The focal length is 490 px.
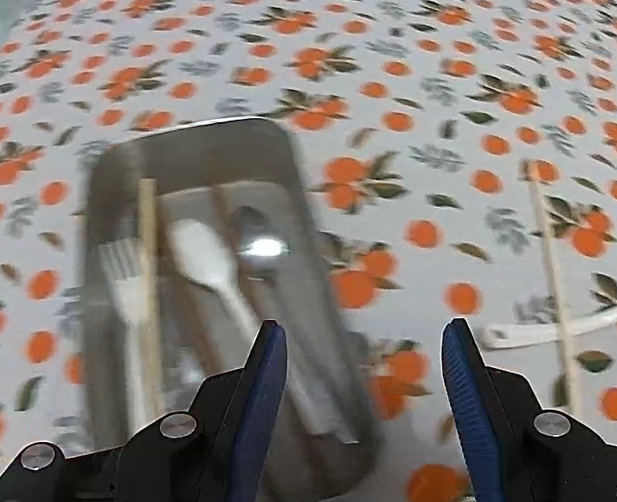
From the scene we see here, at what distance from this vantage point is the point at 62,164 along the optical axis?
330 mm

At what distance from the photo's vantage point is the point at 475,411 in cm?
8.9

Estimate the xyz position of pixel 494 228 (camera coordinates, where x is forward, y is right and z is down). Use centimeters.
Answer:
(29.8, 12.0, -1.3)

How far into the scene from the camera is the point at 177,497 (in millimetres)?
69

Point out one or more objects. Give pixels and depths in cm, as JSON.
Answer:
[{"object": "counter", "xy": [446, 24], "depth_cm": 43.5}, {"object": "light chopstick", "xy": [149, 276], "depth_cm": 26.4}, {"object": "metal tray", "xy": [281, 158], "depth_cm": 28.9}, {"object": "metal spoon", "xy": [257, 236], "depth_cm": 27.3}]

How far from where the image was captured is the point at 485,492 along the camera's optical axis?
76 millimetres

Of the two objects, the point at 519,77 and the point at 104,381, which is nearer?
the point at 104,381

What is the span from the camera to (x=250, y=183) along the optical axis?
312 millimetres

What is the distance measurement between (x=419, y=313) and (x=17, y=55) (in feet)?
1.532

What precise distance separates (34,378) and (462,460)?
0.239 m

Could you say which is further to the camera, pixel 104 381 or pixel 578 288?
pixel 578 288

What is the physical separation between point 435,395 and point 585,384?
0.091 metres

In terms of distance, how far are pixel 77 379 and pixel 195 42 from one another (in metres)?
0.311

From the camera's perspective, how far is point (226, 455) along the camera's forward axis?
0.079 m

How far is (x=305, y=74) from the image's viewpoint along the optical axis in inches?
15.03

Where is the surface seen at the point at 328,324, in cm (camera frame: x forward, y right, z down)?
(26.3, 1.1, 4.0)

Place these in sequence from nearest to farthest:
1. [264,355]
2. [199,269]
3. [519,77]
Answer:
[264,355]
[199,269]
[519,77]

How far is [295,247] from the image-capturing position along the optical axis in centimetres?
28.9
